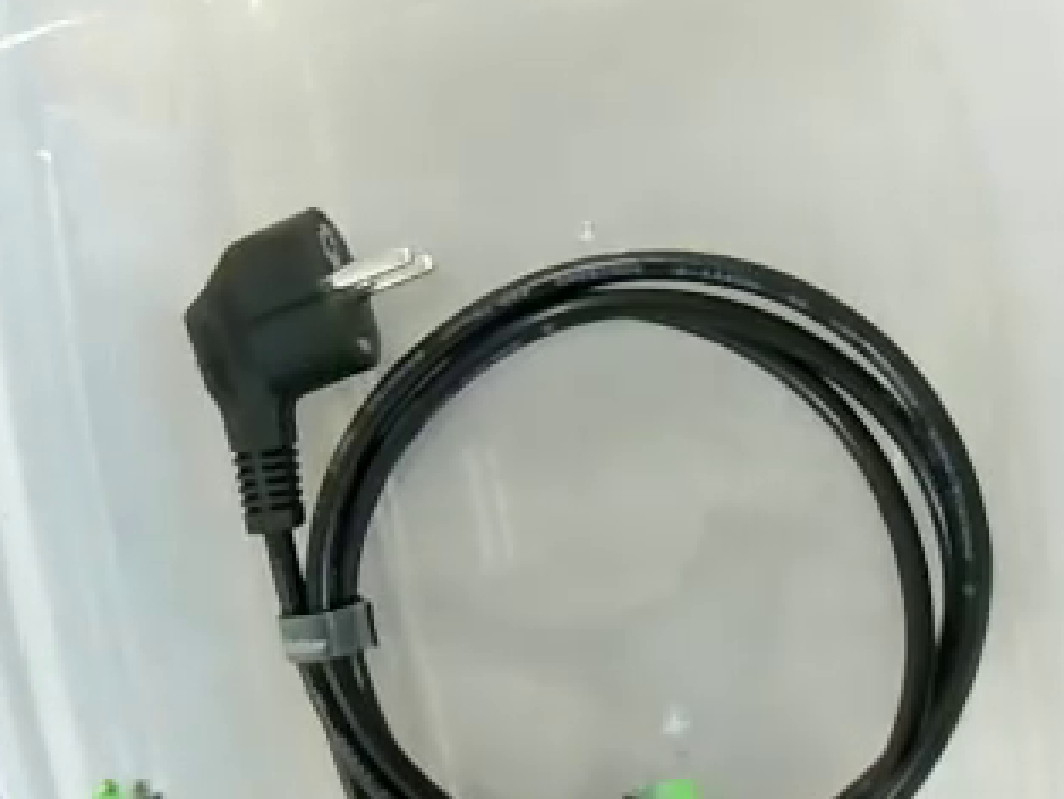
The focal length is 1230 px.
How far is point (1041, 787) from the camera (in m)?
0.262
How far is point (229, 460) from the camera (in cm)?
27.2
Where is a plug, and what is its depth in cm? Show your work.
Location: (280, 321)
Endpoints: (184, 315), (323, 386)
Apparent span = √((323 - 184)² + (386 - 315)²) = 156 px
Actual span ≈ 3.3 cm
Depth = focal length · actual span / apparent span = 1230 · 3.3 / 156 = 26.0 cm
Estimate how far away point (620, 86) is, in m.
0.267
